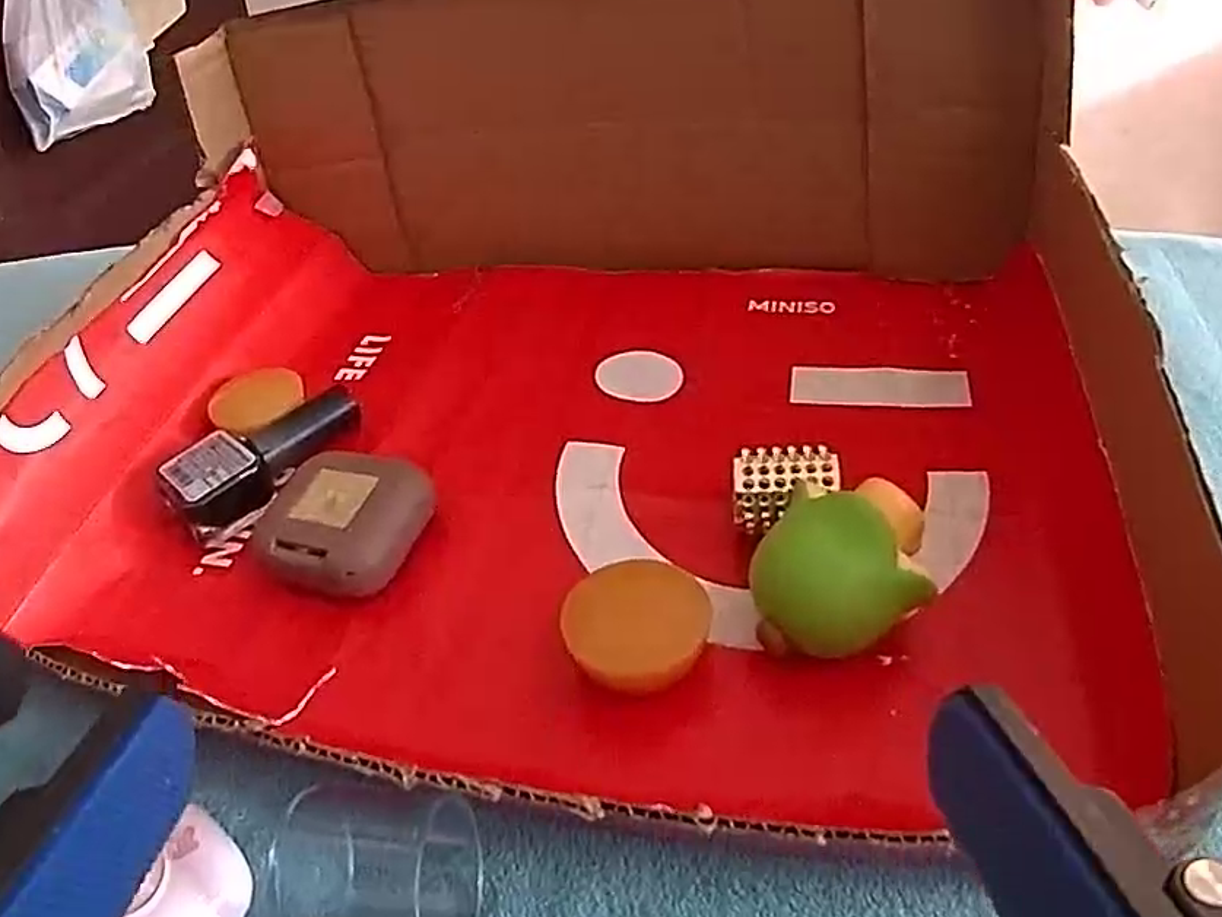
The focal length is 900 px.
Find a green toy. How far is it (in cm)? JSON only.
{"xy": [834, 580], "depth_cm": 20.5}
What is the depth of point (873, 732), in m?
0.20
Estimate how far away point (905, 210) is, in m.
0.33
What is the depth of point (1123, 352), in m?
0.20
